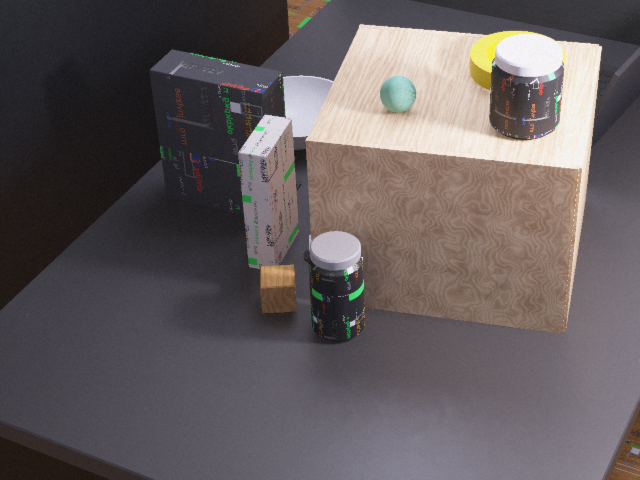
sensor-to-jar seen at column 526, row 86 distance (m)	1.4
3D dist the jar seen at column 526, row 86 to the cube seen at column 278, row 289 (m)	0.4
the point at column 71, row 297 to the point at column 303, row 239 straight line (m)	0.3
